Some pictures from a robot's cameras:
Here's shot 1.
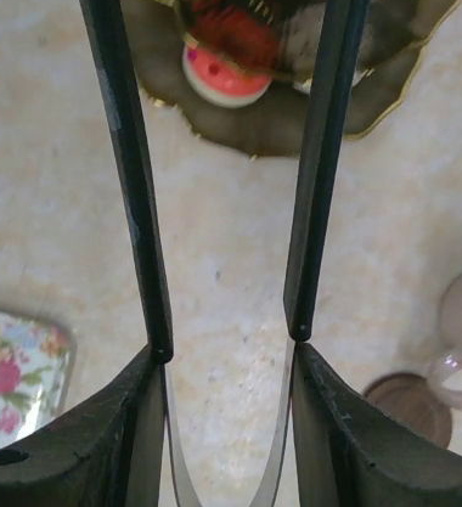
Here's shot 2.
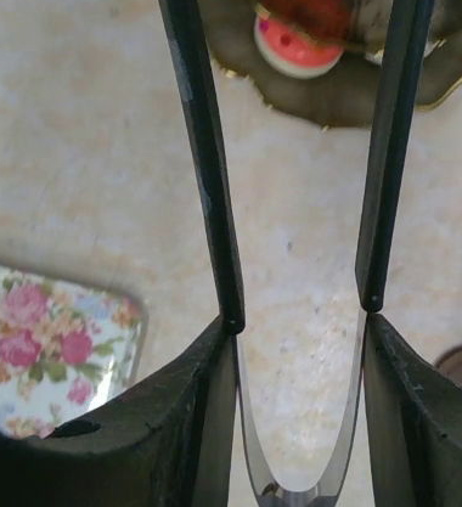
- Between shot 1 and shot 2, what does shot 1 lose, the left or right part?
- Left
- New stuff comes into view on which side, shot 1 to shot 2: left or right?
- Left
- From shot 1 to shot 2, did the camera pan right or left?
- Left
